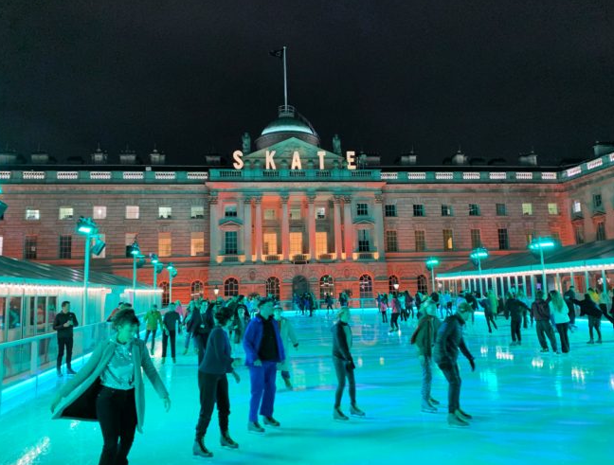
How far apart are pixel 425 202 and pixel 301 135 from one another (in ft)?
64.2

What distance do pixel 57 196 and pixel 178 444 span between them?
55474mm

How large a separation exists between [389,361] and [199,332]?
584 centimetres

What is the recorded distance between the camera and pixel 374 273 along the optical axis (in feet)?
186

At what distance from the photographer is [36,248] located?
54.8 metres

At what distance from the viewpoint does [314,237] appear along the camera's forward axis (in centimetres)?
5701

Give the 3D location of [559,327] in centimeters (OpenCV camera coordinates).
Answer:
(771, 289, 1530)

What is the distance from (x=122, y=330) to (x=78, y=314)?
21361 millimetres

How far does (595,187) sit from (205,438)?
57828 mm

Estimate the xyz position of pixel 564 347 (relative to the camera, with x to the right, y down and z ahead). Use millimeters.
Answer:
(7910, 3524, 15419)

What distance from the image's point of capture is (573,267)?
31.8 m

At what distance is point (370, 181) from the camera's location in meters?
58.4

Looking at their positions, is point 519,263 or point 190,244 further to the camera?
point 190,244

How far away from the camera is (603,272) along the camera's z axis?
29.5m

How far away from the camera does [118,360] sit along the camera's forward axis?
504cm

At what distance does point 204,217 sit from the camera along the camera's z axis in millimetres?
58032

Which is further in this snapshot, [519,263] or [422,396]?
[519,263]

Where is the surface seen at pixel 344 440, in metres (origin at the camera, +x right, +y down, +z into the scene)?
(0.52, 2.88, 7.01)

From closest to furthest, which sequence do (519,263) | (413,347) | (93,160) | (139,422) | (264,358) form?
(139,422), (264,358), (413,347), (519,263), (93,160)

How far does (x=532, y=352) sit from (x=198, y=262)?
45074 millimetres

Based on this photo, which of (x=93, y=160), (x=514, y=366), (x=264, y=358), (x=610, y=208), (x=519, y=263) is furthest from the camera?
(x=93, y=160)

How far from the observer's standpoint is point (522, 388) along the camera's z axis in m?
10.3

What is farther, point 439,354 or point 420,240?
point 420,240
